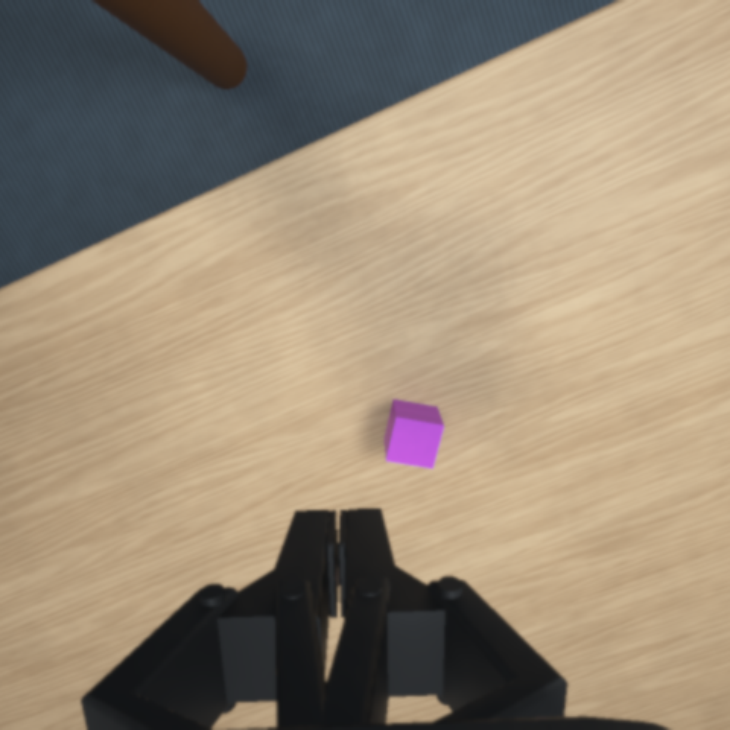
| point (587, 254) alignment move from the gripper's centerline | right: 17.6 cm; up: 4.6 cm |
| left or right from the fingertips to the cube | right |
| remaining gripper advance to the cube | 25.6 cm |
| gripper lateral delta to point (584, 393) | right: 18.7 cm |
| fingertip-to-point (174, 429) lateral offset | left: 14.4 cm |
